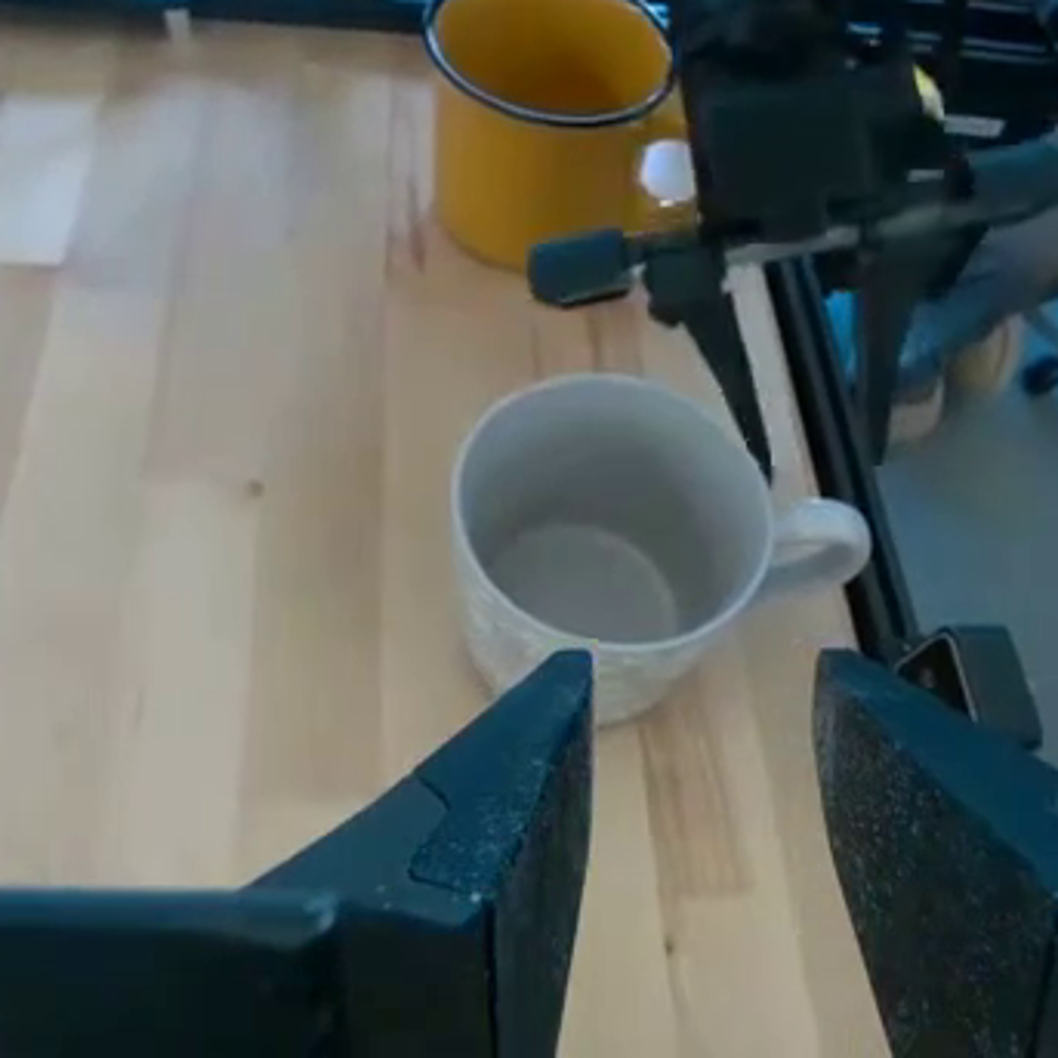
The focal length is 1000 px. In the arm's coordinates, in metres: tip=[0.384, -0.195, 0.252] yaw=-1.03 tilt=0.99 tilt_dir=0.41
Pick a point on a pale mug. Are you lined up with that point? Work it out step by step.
Pale mug: at (630, 544)
Where the gripper would land if lowered straight down: (486, 1045)
Offset right in the picture ≈ 0.043 m
Offset up in the picture ≈ 0.176 m
Picture right, in the arm's axes = (cos(yaw), sin(yaw)) = (cos(-1.03), sin(-1.03)) = (0.515, -0.857)
Picture up, in the arm's axes = (-sin(yaw), cos(yaw)) = (0.857, 0.515)
Move = offset right · picture right + offset up · picture up = 0.043 · (0.515, -0.857) + 0.176 · (0.857, 0.515) = (0.173, 0.054) m
New position = tip + move = (0.384, -0.195) + (0.173, 0.054) = (0.557, -0.141) m
Length of the move = √(0.173² + 0.054²) = 0.181 m
Lined up (within 0.02 m)? 0.181 ≥ 0.02, so no
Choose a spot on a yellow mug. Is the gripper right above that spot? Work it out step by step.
Yellow mug: at (547, 41)
Where the gripper would land if lowered straight down: (486, 1045)
Offset right in the picture ≈ -0.009 m, after correcting for the viewing angle (in raw pixels, the point is right of the landing spot)
Offset up in the picture ≈ 0.410 m
Picture right, in the arm's axes = (cos(yaw), sin(yaw)) = (cos(-1.03), sin(-1.03)) = (0.515, -0.857)
Picture up, in the arm's axes = (-sin(yaw), cos(yaw)) = (0.857, 0.515)
Move = offset right · picture right + offset up · picture up = -0.009 · (0.515, -0.857) + 0.410 · (0.857, 0.515) = (0.347, 0.219) m
New position = tip + move = (0.384, -0.195) + (0.347, 0.219) = (0.731, 0.024) m
Length of the move = √(0.347² + 0.219²) = 0.410 m
Lined up (within 0.02 m)? 0.410 ≥ 0.02, so no
